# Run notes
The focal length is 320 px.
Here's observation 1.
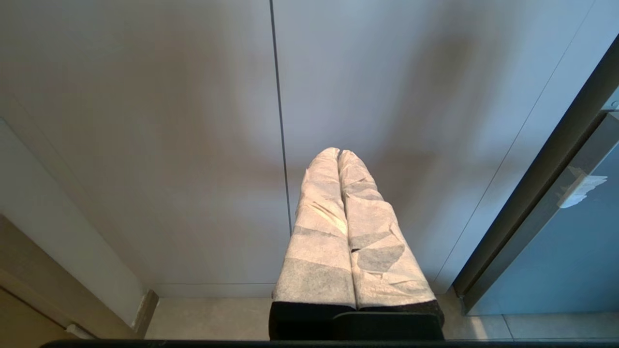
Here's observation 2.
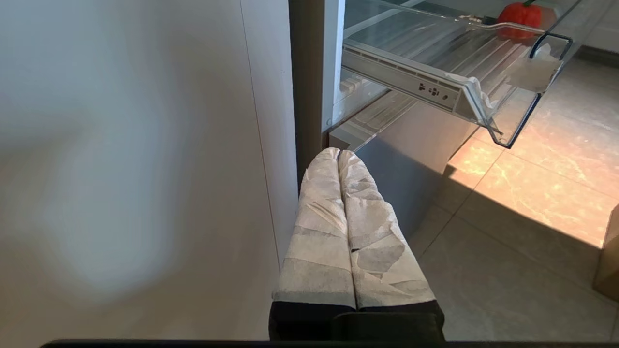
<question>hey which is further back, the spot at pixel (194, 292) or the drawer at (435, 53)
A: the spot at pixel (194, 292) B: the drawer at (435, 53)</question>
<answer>B</answer>
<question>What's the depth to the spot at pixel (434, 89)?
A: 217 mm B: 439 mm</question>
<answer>B</answer>
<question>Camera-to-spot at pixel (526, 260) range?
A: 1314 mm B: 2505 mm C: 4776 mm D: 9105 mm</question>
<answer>A</answer>
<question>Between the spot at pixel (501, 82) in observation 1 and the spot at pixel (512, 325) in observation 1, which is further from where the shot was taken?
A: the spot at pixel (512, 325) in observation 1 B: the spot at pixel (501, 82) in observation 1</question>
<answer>A</answer>
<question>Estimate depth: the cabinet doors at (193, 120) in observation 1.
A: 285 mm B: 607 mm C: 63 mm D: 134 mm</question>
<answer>B</answer>
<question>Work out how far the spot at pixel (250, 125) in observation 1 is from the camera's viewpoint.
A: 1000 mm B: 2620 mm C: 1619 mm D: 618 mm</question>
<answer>D</answer>
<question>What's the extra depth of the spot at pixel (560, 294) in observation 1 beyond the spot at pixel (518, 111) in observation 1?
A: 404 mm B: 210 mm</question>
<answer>A</answer>
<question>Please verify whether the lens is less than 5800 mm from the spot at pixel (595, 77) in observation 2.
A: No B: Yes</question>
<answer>B</answer>
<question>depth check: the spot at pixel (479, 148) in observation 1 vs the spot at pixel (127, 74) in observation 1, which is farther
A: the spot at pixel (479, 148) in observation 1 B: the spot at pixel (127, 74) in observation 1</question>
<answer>A</answer>
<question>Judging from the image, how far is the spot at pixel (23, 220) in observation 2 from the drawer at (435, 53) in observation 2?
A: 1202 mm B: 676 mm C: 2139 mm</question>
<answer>B</answer>
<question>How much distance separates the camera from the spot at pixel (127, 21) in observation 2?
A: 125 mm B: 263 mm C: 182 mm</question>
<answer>B</answer>
